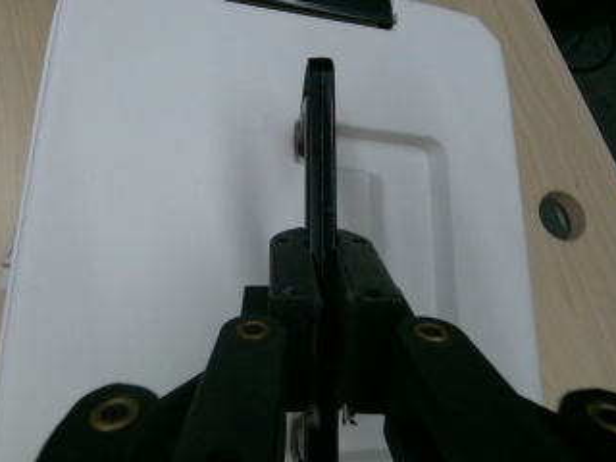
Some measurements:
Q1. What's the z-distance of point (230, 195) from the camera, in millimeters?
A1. Depth: 123 millimeters.

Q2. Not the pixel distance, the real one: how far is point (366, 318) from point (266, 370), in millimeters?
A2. Best guess: 22 millimeters.

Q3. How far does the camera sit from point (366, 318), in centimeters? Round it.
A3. 7 centimeters or so.

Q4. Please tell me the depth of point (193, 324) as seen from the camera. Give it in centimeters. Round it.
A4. 11 centimeters.

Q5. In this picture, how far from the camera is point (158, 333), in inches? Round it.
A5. 4 inches.

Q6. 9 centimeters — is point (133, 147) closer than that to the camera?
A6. No

